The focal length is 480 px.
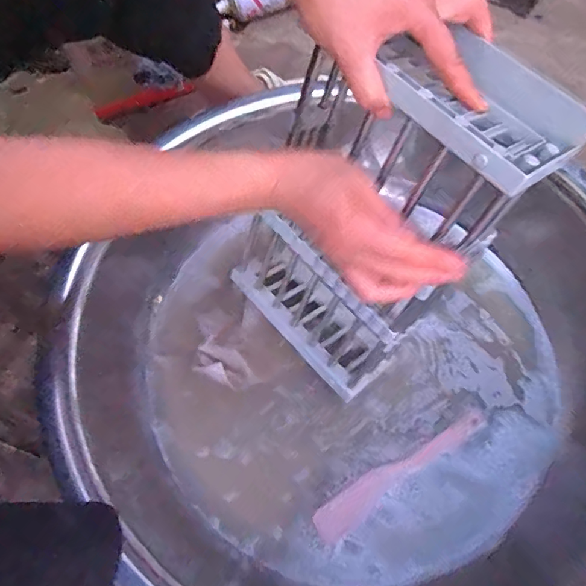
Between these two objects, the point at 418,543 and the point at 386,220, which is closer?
the point at 386,220

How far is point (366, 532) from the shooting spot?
0.503m

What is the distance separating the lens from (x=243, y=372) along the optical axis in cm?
58.0

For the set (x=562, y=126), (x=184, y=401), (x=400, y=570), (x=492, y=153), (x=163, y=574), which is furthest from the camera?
(x=184, y=401)

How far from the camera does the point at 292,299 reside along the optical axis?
0.580 meters

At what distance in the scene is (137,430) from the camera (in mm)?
531

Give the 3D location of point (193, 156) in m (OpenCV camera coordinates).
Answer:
(-0.073, -0.100, 0.351)

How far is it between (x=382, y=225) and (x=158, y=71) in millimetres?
550

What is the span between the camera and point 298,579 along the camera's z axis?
18.89 inches

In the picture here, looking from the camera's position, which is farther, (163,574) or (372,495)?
(372,495)

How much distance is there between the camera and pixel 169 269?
2.043 ft

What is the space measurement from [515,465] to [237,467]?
30.8 centimetres

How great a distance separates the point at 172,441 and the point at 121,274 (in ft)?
0.715

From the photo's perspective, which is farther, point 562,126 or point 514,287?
point 514,287

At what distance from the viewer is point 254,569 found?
481 millimetres

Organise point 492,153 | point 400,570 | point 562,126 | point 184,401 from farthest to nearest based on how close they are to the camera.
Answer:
point 184,401, point 400,570, point 562,126, point 492,153

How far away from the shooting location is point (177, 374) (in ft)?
1.894

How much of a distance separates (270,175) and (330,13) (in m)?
0.112

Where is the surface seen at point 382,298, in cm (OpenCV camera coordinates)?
(7.1, 0.4, 38.1)

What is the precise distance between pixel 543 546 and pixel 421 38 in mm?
574

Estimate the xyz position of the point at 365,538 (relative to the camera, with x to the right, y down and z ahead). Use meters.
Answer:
(0.076, 0.257, 0.501)

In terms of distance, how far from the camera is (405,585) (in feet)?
1.596

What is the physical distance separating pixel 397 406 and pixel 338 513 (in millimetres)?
136
